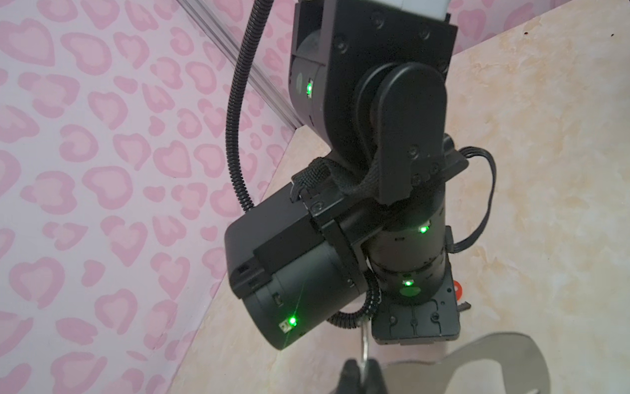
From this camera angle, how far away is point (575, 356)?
9.41 inches

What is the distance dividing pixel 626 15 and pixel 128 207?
0.811 m

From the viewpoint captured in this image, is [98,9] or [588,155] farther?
[98,9]

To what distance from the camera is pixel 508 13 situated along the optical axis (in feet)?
1.916

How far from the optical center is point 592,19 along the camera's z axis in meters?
0.425

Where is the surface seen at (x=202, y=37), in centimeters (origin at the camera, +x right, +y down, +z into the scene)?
(-25.2, -34.6, 80.6)

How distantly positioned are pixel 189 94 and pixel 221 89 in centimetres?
8.2

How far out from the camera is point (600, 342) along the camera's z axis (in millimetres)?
233

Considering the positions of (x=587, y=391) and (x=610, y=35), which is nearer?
(x=587, y=391)

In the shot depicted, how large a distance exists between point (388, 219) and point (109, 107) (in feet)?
2.086

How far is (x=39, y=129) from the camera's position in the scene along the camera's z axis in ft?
1.874

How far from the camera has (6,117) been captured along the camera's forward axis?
54.7 cm

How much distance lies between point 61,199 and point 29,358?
21.0 cm

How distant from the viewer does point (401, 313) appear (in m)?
0.247

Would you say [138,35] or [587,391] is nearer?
[587,391]

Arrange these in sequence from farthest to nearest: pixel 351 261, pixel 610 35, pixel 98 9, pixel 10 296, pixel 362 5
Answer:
1. pixel 98 9
2. pixel 10 296
3. pixel 610 35
4. pixel 351 261
5. pixel 362 5

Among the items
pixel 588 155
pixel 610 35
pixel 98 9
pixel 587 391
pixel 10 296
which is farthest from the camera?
pixel 98 9

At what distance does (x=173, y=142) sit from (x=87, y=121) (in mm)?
138

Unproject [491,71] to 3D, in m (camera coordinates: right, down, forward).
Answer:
(0.290, -0.192, 0.509)

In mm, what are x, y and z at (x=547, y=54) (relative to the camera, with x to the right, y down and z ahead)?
(342, -197, 446)

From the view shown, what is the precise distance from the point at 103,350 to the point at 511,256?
0.599m

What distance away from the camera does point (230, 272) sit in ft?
0.540

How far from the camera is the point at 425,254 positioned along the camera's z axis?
18.9 centimetres
